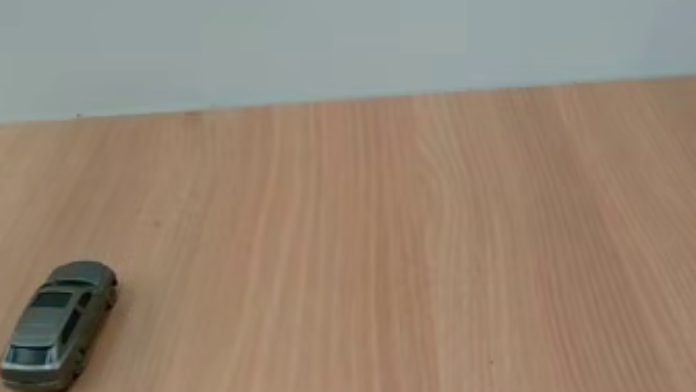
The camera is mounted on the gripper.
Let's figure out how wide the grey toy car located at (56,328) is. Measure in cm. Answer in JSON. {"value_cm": 2.7}
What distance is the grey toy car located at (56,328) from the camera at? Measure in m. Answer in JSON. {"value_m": 0.300}
